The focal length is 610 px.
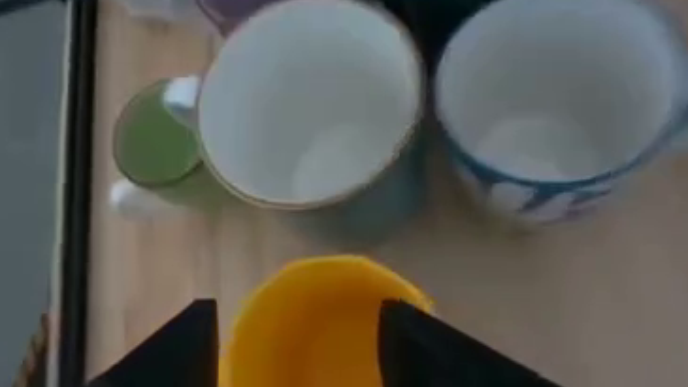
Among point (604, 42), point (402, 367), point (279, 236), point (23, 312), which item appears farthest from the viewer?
point (23, 312)

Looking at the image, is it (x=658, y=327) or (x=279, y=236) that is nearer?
(x=658, y=327)

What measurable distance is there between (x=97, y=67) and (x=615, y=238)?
50.5cm

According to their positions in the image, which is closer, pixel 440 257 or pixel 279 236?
pixel 440 257

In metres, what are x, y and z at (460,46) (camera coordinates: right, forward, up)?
(0.042, 0.237, 0.054)

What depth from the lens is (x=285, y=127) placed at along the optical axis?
23.7cm

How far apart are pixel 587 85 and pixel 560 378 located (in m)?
0.14

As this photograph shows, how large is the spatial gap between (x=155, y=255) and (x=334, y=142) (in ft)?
1.12

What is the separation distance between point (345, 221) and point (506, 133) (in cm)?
7.0

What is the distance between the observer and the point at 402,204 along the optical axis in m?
0.29

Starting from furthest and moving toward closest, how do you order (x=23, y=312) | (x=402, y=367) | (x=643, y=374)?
(x=23, y=312) > (x=643, y=374) > (x=402, y=367)

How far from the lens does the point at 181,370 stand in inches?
2.90

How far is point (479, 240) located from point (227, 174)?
5.90 inches

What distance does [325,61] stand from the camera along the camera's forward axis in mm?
241

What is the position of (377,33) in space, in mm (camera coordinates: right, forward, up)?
(12, 240, 61)

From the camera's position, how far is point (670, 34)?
22.6cm

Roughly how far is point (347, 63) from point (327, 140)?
31mm

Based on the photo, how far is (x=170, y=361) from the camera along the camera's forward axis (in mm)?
76

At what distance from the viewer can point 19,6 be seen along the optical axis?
1.86 metres

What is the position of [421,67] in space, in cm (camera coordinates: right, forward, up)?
(2.7, 23.5, 4.6)

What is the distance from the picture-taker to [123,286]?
523 mm

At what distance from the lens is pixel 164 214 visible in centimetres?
53.5

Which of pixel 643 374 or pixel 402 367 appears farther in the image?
pixel 643 374
